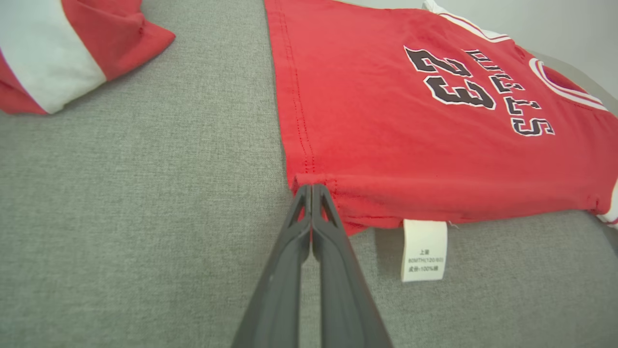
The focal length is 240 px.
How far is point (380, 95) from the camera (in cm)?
19.4
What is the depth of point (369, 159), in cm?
15.8
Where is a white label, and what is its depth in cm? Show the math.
Position in the image: (424, 248)
Edges: (423, 280), (426, 221)
Size in the image = sqrt((426 - 423)^2 + (280 - 221)^2) = 59 px
True size: about 3.2 cm
Depth = focal length * true size / size in the image = 240 * 3.2 / 59 = 13.0 cm
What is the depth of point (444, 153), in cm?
17.8
